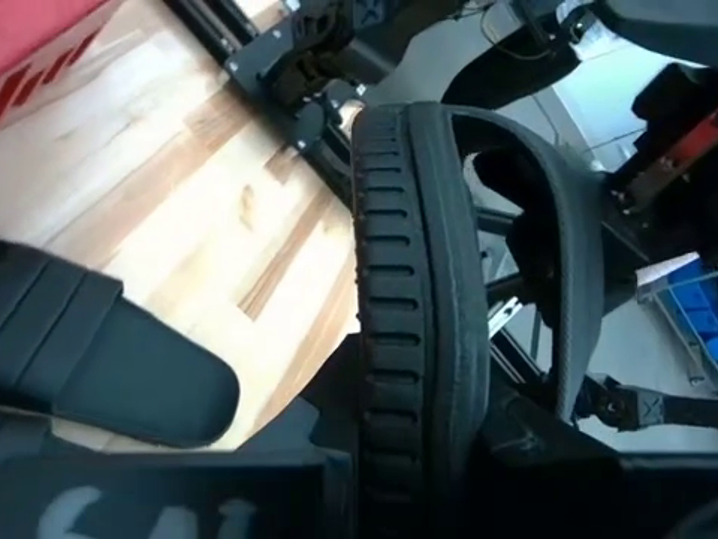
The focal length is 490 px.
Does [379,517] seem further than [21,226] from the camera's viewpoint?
No

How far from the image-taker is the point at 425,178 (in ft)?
0.282

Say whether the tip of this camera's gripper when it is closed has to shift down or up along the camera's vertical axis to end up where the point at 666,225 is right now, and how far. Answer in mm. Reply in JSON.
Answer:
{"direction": "up", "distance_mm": 39}

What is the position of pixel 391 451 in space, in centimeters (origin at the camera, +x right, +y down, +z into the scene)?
(0.5, 2.7, 7.3)

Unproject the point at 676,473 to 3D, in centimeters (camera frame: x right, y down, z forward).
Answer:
(2.3, 1.5, 3.5)

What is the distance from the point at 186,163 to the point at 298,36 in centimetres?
17.8

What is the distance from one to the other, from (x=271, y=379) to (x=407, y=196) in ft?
1.285

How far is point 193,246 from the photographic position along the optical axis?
437mm

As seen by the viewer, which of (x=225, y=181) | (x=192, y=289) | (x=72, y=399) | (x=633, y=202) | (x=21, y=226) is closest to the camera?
(x=633, y=202)

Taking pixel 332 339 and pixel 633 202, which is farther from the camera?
pixel 332 339

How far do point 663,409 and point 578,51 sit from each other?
5.179 feet

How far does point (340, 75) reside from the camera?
49.7cm

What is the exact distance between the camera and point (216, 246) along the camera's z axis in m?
0.454

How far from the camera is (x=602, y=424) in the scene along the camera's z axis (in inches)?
27.54

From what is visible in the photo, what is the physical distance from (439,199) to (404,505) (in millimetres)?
49

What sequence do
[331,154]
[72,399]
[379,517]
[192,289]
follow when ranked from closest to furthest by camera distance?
[379,517]
[72,399]
[192,289]
[331,154]

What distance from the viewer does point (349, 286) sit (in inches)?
22.38

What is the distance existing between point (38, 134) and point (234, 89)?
8.88 inches

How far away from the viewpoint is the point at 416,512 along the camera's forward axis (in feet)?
0.235

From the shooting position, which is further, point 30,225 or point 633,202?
point 30,225

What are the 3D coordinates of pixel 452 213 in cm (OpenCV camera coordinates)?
(1.6, -1.0, 8.3)

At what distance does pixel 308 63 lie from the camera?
1.649ft

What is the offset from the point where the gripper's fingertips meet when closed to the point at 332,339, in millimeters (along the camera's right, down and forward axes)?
(-37, 55, 413)

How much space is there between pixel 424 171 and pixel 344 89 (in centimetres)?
59.9

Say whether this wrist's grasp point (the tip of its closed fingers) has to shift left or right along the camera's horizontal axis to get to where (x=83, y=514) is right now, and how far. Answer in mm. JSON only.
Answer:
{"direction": "left", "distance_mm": 29}

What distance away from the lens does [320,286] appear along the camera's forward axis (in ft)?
1.755

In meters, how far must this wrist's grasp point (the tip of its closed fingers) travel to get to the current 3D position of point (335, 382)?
0.033
